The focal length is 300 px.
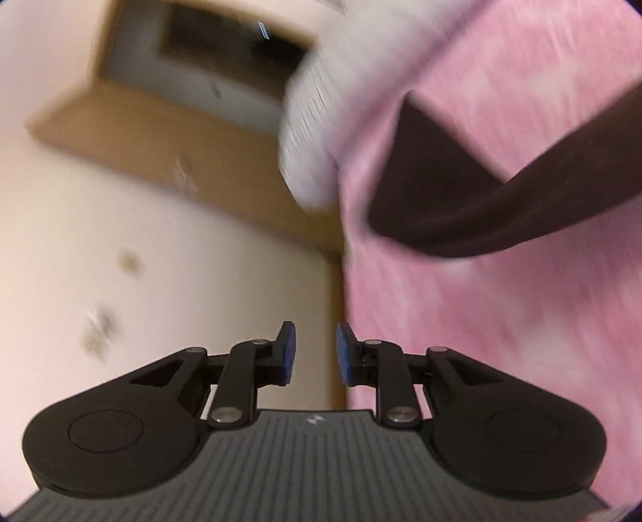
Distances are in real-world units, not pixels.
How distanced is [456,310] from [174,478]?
0.916 ft

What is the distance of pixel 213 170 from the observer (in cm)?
127.8

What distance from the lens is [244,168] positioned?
1.384 meters

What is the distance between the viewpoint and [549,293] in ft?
0.601

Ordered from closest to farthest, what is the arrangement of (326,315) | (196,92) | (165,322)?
(165,322) → (326,315) → (196,92)

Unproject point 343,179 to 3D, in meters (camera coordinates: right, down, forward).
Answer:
(0.047, -0.165, 0.585)

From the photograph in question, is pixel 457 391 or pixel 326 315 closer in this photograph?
pixel 457 391

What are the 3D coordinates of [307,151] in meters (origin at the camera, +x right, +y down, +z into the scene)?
(-0.024, -0.229, 0.593)

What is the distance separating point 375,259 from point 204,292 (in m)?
0.863

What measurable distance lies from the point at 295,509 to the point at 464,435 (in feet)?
0.125

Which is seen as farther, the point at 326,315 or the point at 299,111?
the point at 326,315

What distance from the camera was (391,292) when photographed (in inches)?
14.65

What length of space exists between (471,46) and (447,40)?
0.043 meters

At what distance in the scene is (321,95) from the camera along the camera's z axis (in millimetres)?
523

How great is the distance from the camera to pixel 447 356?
88mm

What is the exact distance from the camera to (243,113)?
80.02 inches

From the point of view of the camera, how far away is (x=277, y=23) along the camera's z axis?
1.254m

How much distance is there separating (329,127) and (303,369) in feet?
3.215

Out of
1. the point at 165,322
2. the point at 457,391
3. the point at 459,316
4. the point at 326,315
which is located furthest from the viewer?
the point at 326,315

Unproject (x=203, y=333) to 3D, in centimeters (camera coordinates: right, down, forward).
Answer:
(-43.1, 26.4, 103.4)

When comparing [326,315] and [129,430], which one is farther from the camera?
[326,315]

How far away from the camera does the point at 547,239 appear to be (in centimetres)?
20.1

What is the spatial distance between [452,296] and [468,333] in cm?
4.8
